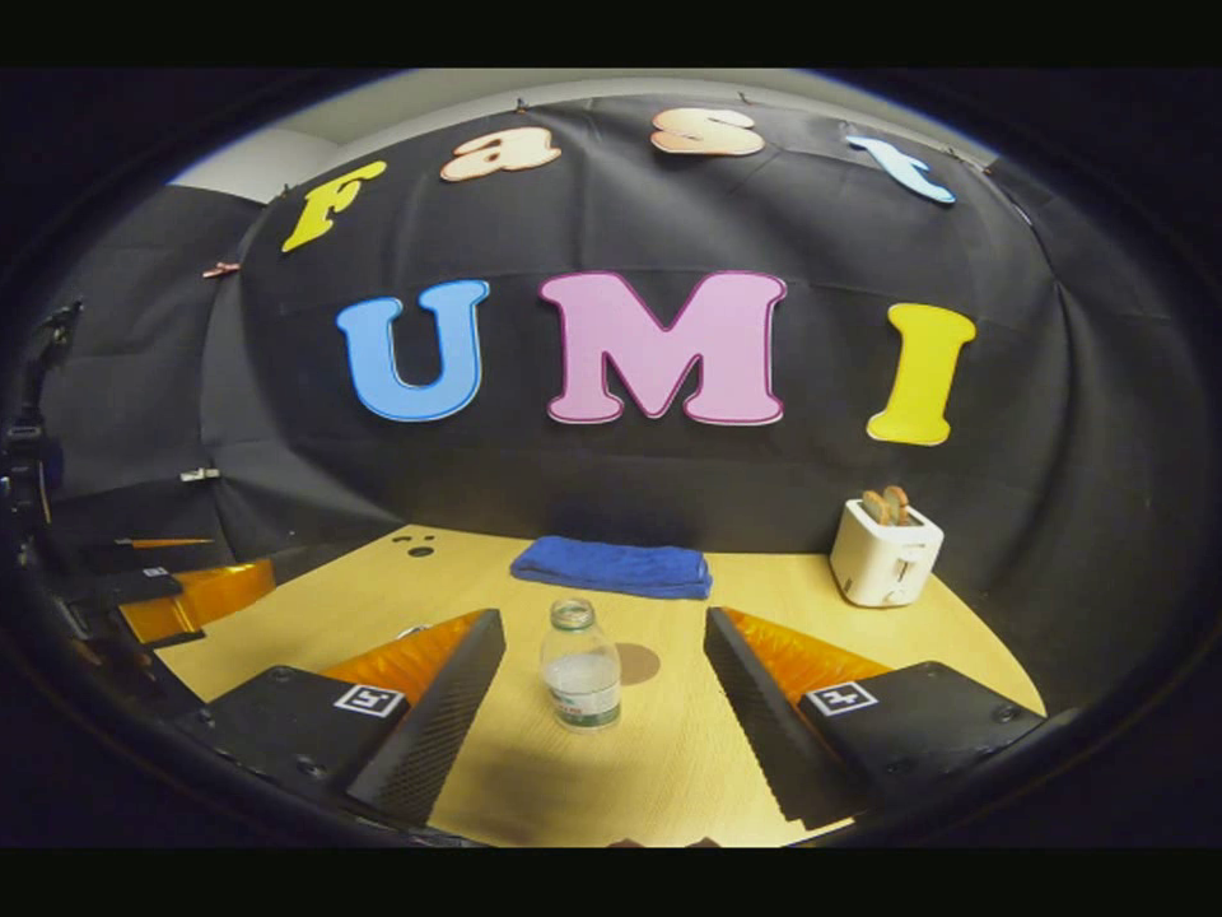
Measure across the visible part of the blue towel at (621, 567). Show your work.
Actual size ≈ 32.5 cm
Edges: (517, 558), (711, 576)
Size in the image = √((711 − 517)² + (576 − 558)²) = 195 px
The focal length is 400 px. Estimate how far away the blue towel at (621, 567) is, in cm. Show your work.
Distance = focal length × actual size ÷ size in the image = 400 × 32.5 ÷ 195 = 66.7 cm
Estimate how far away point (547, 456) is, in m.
0.688
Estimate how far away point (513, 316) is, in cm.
59.2
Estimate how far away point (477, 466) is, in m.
0.718
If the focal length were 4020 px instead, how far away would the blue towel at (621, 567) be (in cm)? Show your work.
Distance = focal length × actual size ÷ size in the image = 4020 × 32.5 ÷ 195 = 670.0 cm
